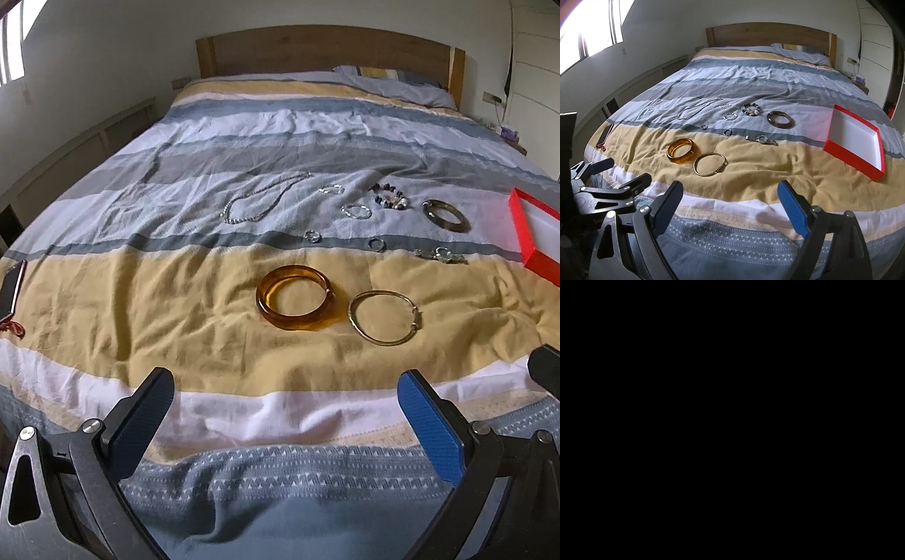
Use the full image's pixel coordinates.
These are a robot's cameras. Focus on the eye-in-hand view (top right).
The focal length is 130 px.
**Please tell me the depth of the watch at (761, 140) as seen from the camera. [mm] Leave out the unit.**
308

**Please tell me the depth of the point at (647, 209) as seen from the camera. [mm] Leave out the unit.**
67

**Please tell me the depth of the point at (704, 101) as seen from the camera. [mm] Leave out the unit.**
484

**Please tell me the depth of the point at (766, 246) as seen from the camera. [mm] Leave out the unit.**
131

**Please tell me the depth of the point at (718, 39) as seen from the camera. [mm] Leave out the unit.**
1455

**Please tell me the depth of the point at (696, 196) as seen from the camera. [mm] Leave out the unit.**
216

